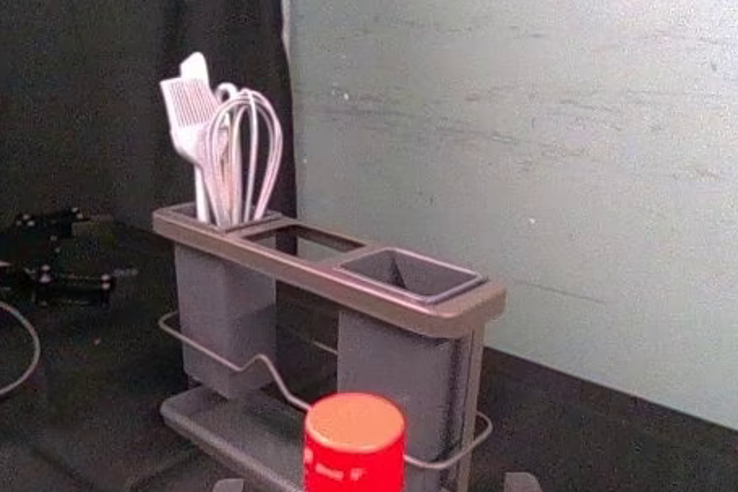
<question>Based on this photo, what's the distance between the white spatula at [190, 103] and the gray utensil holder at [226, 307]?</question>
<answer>Approx. 13.0 cm</answer>
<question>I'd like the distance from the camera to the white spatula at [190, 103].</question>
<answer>Approx. 39.7 cm</answer>
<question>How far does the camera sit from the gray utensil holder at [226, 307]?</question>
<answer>Approx. 40.5 cm</answer>
